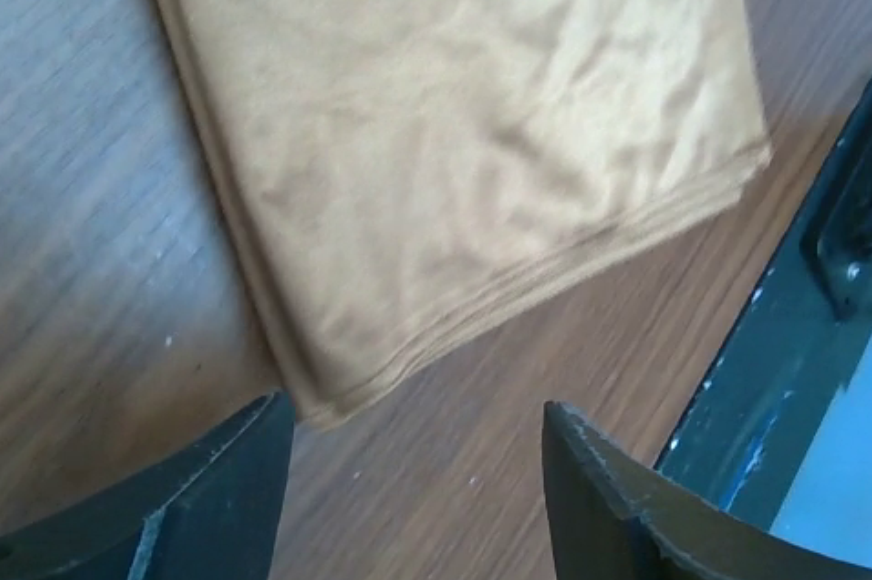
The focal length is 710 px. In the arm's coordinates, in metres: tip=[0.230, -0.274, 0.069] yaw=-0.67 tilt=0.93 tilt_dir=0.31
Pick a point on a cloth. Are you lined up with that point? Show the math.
Cloth: at (467, 66)
Where the gripper would land if it went straight down: (288, 364)
Offset right in the picture ≈ 0.060 m
Offset up in the picture ≈ 0.087 m
Picture right, in the arm's axes = (cos(yaw), sin(yaw)) = (cos(-0.67), sin(-0.67)) = (0.784, -0.621)
Picture up, in the arm's axes = (-sin(yaw), cos(yaw)) = (0.621, 0.784)
Move = offset right · picture right + offset up · picture up = 0.060 · (0.784, -0.621) + 0.087 · (0.621, 0.784) = (0.101, 0.031) m
New position = tip + move = (0.230, -0.274) + (0.101, 0.031) = (0.331, -0.243) m
Distance to move = √(0.101² + 0.031²) = 0.106 m
Lined up (within 0.02 m)? 0.106 ≥ 0.02, so no
